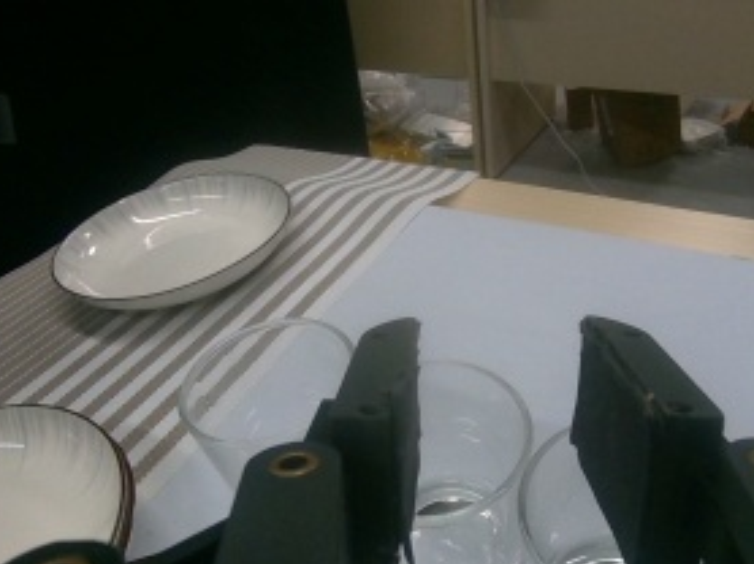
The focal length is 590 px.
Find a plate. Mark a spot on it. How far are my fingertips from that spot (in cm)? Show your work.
Where the fingertips would meet: at (494, 361), depth ≈ 11.2 cm
Plate: at (183, 237), depth ≈ 51.1 cm
Ahead = object depth - fingertip depth = 51.1 - 11.2 = 39.9 cm
Right of the fingertips ≈ -23.9 cm
Down from the fingertips ≈ -8.4 cm
Straight-line distance = sqrt(ahead^2 + right^2 + down^2) = sqrt(39.9^2 + (-23.9)^2 + (-8.4)^2) = 47.3 cm
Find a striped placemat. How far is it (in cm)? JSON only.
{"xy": [23, 345], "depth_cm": 41.6}
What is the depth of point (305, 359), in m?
0.277
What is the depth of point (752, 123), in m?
1.940
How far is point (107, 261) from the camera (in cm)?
47.4
